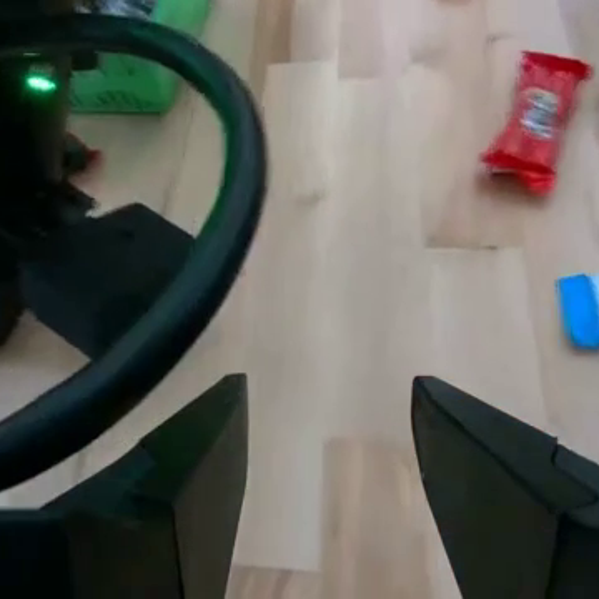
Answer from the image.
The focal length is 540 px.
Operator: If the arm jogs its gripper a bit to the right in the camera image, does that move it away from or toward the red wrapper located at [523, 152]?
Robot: toward
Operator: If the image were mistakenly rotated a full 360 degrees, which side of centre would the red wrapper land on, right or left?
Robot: right
